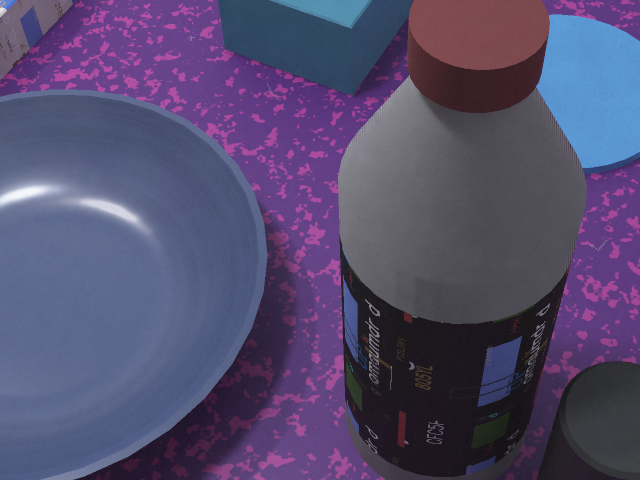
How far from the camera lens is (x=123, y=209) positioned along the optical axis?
1.410 feet

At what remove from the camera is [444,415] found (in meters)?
0.315

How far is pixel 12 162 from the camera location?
1.431 feet

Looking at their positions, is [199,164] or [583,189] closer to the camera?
[583,189]

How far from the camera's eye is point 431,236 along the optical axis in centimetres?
25.6

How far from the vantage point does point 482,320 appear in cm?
27.4

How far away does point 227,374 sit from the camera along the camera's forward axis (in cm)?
39.1

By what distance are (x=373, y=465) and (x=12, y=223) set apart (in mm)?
173

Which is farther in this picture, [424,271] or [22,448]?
[22,448]

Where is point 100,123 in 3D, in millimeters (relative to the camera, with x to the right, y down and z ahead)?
(-87, -46, 435)

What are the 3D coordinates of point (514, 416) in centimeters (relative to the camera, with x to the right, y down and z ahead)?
(5.9, 5.3, 33.0)

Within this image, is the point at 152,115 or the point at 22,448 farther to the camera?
the point at 152,115

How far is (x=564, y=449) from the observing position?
0.296 meters

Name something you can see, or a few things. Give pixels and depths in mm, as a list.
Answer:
- bottle (455, 245): 256 mm

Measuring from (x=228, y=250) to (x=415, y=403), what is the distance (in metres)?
0.116

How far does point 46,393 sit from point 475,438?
0.153 meters

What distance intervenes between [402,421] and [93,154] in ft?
0.597

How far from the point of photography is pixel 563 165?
0.859ft
